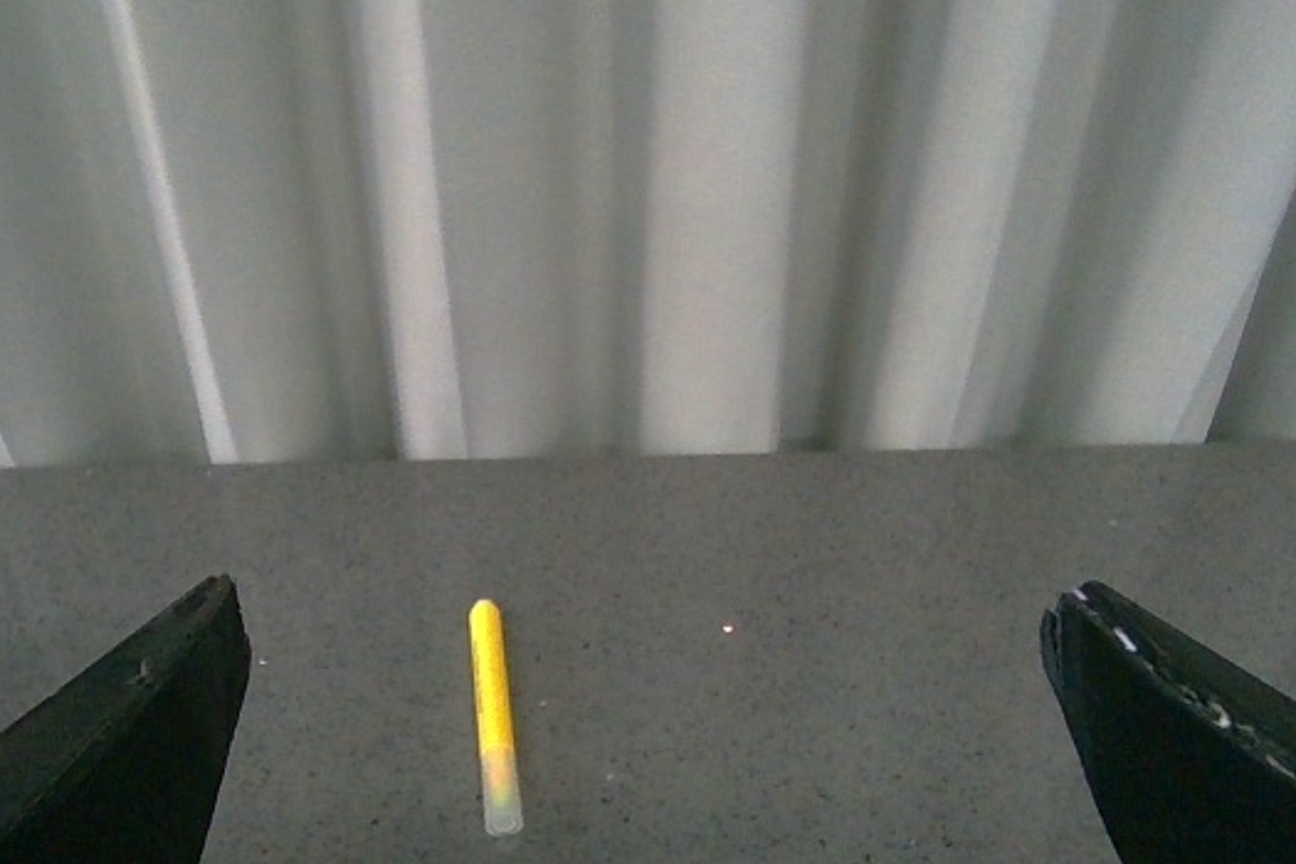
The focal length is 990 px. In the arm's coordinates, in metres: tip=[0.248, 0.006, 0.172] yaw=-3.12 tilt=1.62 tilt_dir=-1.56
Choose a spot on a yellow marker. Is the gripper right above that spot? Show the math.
Yellow marker: at (494, 746)
Where the gripper would land: below the image
Error right in the image: about -0.040 m
Error up in the image: about 0.239 m
Image right, in the arm's axes = (cos(yaw), sin(yaw)) = (cos(-3.12), sin(-3.12)) = (-1.000, -0.022)
Image up, in the arm's axes = (-sin(yaw), cos(yaw)) = (0.022, -1.000)
Move = error right * image right + error up * image up = -0.040 * (-1.000, -0.022) + 0.239 * (0.022, -1.000) = (0.045, -0.238) m
Goal = tip + move = (0.248, 0.006) + (0.045, -0.238) = (0.293, -0.232) m
Distance to move = sqrt(0.045^2 + (-0.238)^2) = 0.242 m
Lined up (within 0.02 m)? 0.242 >= 0.02, so no
